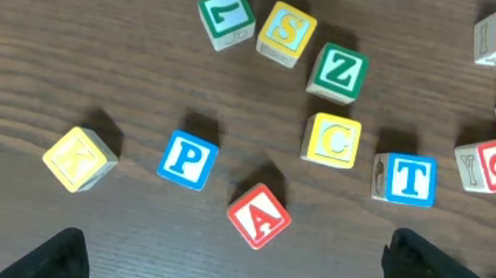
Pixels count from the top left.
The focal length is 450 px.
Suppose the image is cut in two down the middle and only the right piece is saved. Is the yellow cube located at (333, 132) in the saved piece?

yes

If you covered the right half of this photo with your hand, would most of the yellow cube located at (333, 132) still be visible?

no

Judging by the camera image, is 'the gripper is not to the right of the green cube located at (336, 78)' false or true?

true

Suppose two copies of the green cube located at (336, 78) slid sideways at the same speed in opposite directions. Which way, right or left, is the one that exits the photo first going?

right

